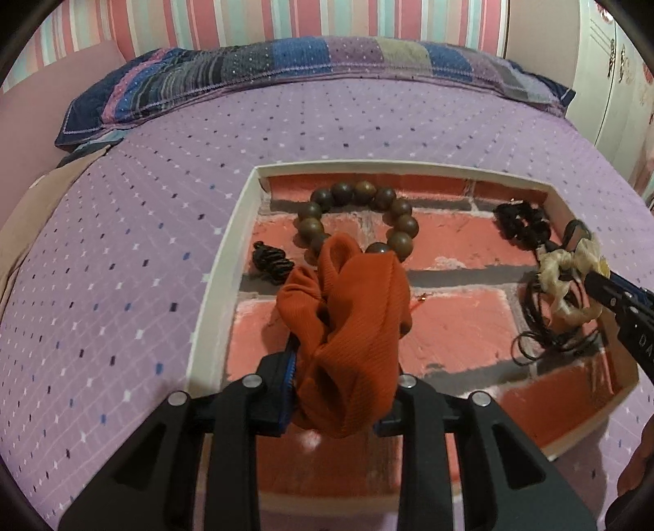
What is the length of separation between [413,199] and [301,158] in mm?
139

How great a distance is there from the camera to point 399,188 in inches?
8.79

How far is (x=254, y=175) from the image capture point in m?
0.21

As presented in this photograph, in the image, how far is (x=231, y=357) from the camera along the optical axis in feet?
0.47

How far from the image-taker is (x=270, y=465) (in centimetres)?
10.3

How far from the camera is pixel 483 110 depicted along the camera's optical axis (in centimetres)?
45.2

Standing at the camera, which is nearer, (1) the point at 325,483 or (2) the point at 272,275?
(1) the point at 325,483

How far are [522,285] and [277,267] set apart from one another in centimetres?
19.4

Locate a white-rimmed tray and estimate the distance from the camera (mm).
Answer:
(229, 262), 161 mm

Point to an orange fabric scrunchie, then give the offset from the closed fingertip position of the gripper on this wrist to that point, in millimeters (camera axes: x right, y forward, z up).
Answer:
[352,319], offset (8, -58, 20)

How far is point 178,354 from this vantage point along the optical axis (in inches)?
5.68

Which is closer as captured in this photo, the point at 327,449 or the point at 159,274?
the point at 327,449

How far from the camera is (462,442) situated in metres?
0.05

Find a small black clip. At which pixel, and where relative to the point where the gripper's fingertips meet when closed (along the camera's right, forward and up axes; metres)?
(272, 262), offset (-0.036, 0.033, 0.039)

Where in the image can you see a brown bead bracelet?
[360,213]

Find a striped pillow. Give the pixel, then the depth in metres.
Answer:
(286,65), 0.551 metres

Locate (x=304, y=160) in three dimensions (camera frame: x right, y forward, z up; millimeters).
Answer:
(-26, 272, 125)

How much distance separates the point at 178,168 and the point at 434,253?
352 mm

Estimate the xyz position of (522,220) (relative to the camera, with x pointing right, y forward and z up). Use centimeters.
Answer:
(18.5, 18.2, 4.5)

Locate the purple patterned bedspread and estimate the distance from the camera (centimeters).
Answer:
(143, 229), 22.7 centimeters

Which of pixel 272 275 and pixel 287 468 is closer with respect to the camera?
pixel 287 468

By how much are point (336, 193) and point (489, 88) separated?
900 millimetres

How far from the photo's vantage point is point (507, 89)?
58.4 centimetres
